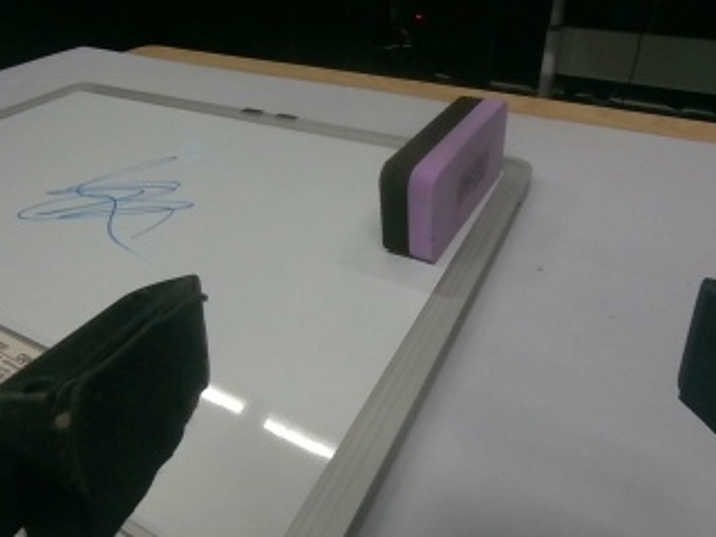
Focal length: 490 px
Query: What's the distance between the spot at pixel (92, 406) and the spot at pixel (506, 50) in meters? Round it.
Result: 1.97 m
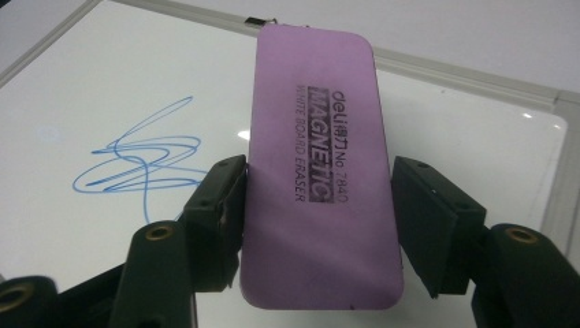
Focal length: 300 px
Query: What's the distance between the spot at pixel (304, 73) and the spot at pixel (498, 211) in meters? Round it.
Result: 0.12 m
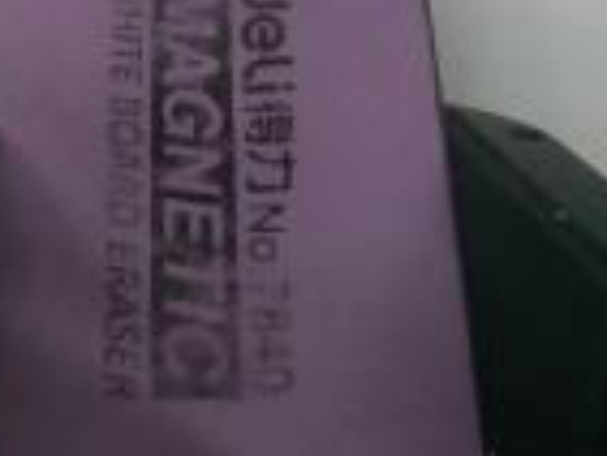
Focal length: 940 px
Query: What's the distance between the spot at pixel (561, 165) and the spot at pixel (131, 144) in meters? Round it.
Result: 0.04 m
